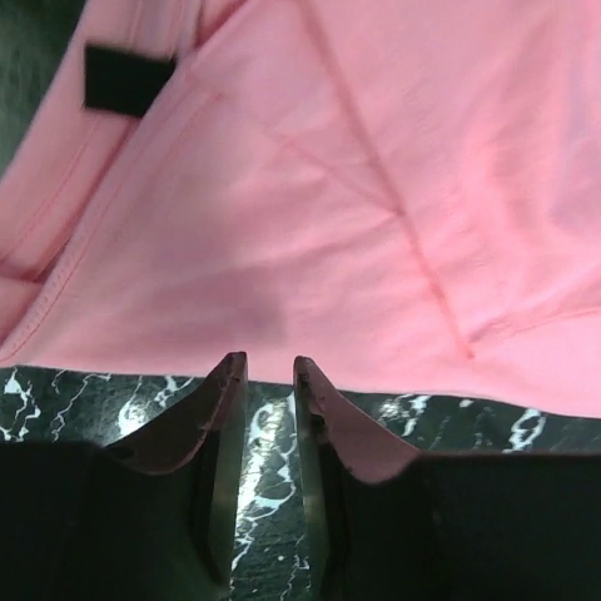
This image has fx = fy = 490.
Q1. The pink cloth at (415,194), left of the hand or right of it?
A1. right

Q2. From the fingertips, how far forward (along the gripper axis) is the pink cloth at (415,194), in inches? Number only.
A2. 2

